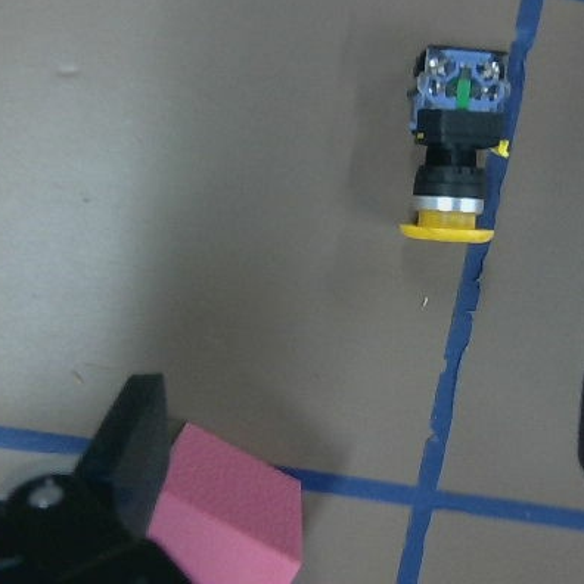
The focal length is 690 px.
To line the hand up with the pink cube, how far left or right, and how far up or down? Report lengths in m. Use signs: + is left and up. 0.048, -0.088
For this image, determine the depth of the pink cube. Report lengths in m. 0.260
